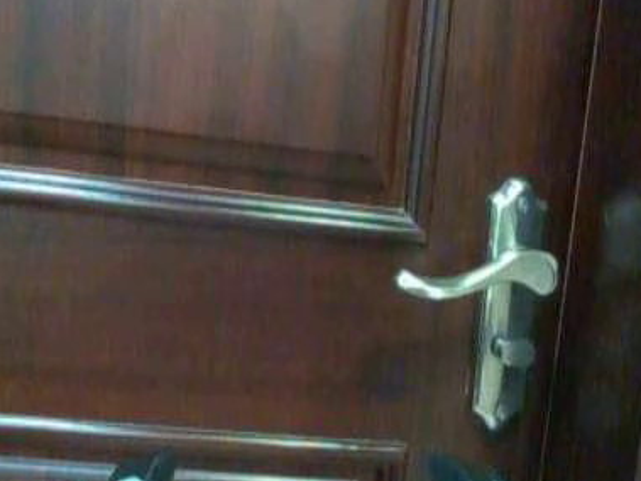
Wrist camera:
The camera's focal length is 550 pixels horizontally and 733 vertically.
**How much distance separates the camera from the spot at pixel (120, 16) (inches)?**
I'd say 14.9 in.

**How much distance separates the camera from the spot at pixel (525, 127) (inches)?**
I'd say 17.1 in.

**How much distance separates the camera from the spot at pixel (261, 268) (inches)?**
I'd say 16.1 in.

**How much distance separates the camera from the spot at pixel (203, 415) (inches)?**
I'd say 16.3 in.

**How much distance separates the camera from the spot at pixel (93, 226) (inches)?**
I'd say 15.2 in.

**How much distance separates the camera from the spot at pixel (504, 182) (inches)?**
I'd say 17.1 in.

